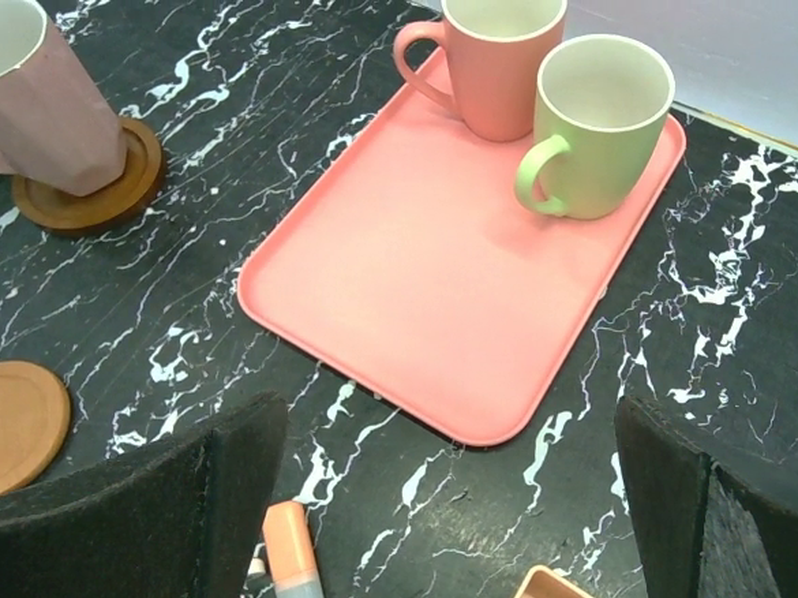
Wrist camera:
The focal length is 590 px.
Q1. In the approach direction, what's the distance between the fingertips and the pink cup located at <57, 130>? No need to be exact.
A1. The pink cup located at <57, 130> is 26 cm ahead.

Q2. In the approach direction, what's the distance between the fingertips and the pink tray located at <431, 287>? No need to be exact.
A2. The pink tray located at <431, 287> is 20 cm ahead.

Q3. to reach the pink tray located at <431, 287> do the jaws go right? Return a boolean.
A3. False

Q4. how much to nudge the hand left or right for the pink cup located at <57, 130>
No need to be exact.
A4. It's 26 cm left.

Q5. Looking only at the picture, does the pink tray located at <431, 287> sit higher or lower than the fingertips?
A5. The pink tray located at <431, 287> is higher in the picture.

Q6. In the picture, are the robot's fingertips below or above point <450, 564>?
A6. The robot's fingertips appear above point <450, 564> in the picture.

